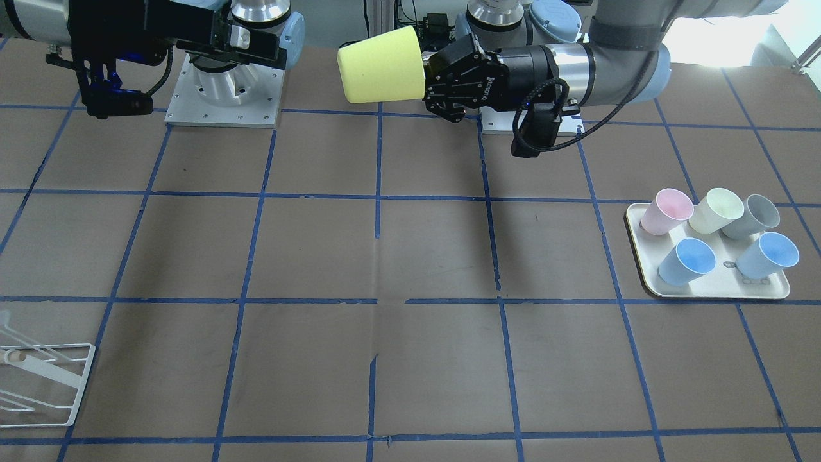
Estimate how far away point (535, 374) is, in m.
0.80
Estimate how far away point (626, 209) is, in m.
0.98
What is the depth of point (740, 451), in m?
0.75
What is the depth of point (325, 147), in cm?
103.0
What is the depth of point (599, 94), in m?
0.54
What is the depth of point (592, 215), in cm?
97.1
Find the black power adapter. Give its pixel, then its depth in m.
(435, 25), 2.231 m
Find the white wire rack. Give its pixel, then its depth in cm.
(42, 385), 74.4 cm
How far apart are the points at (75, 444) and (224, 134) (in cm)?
66.0
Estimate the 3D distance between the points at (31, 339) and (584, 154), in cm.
116.3
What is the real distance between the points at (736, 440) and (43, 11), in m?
1.08
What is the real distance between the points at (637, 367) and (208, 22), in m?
0.84
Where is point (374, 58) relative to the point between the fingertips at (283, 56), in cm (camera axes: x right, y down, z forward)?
9.1, -0.2, 0.7
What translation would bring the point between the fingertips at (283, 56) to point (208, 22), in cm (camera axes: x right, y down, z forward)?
-3.7, 0.7, -8.8
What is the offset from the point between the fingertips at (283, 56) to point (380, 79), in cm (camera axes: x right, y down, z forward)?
9.7, 1.8, 1.6
